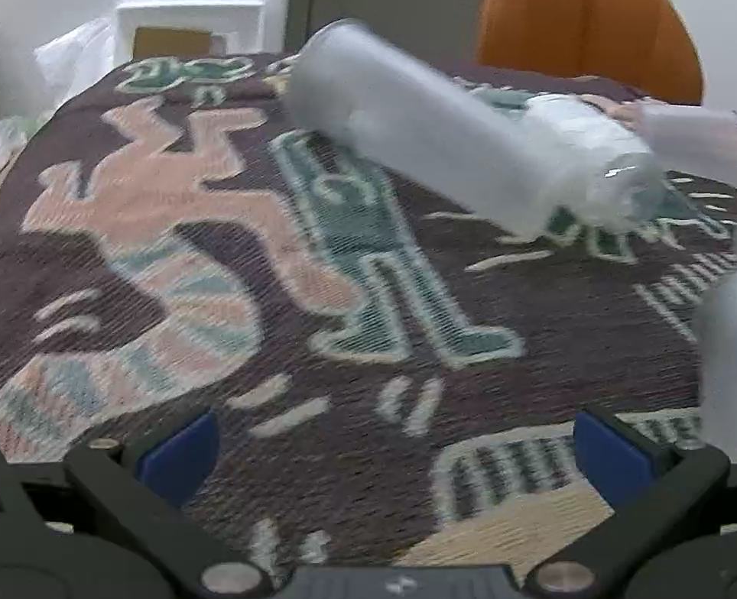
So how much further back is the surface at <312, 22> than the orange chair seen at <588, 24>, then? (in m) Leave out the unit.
0.747

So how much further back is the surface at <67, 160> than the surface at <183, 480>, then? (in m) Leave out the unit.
0.214

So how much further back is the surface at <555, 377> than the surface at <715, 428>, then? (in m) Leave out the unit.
0.050

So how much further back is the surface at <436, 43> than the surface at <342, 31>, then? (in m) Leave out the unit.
1.360

